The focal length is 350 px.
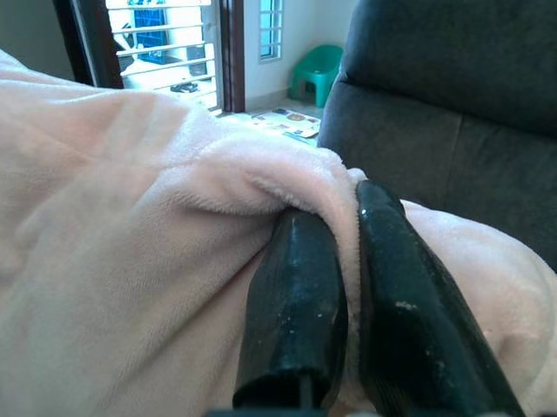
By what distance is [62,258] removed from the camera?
99 millimetres

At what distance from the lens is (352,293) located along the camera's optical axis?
0.213 feet

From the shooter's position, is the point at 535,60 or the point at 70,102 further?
the point at 535,60

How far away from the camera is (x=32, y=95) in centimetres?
12.4

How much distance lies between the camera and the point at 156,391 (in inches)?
3.22

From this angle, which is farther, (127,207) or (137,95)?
(137,95)

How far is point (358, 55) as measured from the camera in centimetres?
66.8

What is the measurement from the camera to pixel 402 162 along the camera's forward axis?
0.626m

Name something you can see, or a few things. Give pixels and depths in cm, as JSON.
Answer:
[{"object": "pink fleece", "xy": [130, 261], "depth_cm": 8.7}]

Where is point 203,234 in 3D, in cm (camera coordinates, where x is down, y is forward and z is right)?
(0.8, 8.4, -1.8)

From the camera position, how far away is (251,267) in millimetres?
87

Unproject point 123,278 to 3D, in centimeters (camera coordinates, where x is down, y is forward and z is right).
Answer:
(1.9, 8.7, -3.9)

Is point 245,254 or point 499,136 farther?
point 499,136

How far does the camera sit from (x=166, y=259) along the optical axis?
8.5 centimetres

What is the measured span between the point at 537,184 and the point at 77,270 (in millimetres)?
631

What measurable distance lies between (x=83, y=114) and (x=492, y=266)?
13.2 centimetres

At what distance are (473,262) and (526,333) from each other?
0.70 inches

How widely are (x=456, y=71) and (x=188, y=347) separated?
617mm
